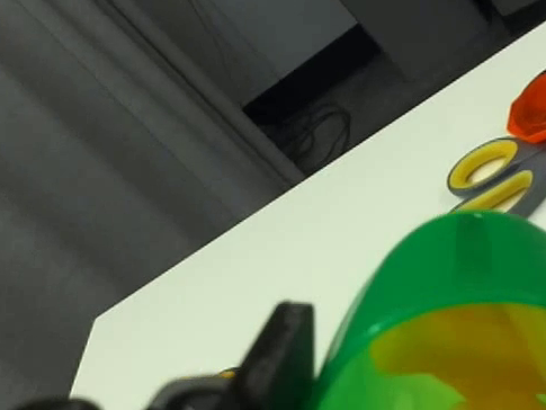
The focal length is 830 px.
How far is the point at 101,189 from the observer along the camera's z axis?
5.549 feet

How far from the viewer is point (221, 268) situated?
732 mm

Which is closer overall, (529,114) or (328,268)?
(529,114)

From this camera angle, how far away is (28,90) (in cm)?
173.0

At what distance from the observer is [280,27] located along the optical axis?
3.043m

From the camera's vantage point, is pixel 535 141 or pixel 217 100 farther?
pixel 217 100

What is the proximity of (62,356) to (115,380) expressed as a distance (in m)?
0.691

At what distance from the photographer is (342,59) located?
2955 millimetres

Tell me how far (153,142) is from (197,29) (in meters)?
1.300

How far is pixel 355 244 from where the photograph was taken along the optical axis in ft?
1.981

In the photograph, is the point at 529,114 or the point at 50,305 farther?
the point at 50,305

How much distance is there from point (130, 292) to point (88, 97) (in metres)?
0.508

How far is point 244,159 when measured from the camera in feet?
6.959

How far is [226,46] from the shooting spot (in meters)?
3.123

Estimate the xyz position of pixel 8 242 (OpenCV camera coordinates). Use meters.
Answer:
(-0.453, 0.066, 1.445)

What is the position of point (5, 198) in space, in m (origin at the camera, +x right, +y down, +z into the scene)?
(-0.476, -0.010, 1.500)

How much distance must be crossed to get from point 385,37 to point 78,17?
0.974m
